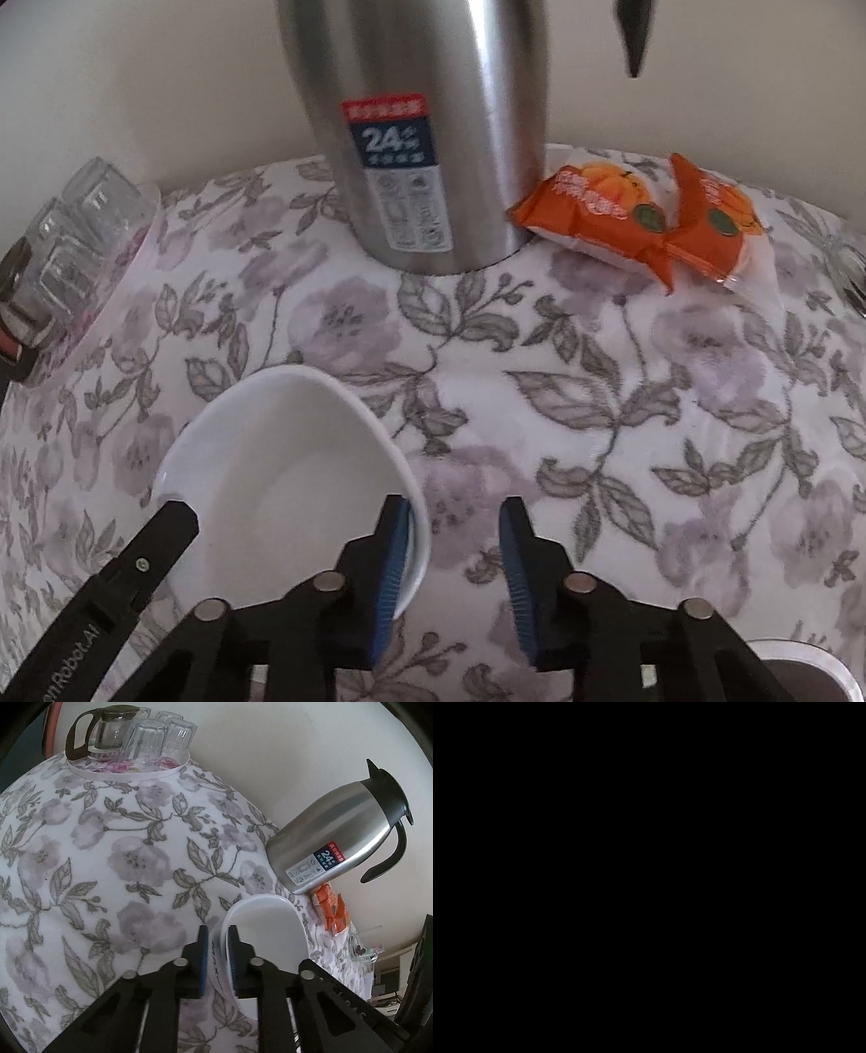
Question: Is the separation between the steel thermos jug near 416,108 and the camera under 31 centimetres?
Answer: yes

Question: Is the spot at 358,292 nearer to the point the photo was taken from than the spot at 327,673?
Answer: no

Question: Estimate the real-world distance between the steel thermos jug near 416,108 and the spot at 721,398. Use a full sentence.
Answer: A straight line from the steel thermos jug near 416,108 to the spot at 721,398 would be 20.3 centimetres long.

Question: Between the spot at 247,181 and the spot at 399,227, which is nearer the lens? Use a full sentence.
Answer: Depth-wise, of the spot at 399,227 and the spot at 247,181, the nearer is the spot at 399,227.

Question: Work out how far the spot at 308,114 is from the camera's viewpoint. Tell me briefly.
Answer: The depth at the spot at 308,114 is 16.6 centimetres.

Question: how far away is the spot at 658,132 from the camera in this shot
Use a full sentence.
Answer: Seen from the camera, the spot at 658,132 lies at a depth of 27.0 centimetres.

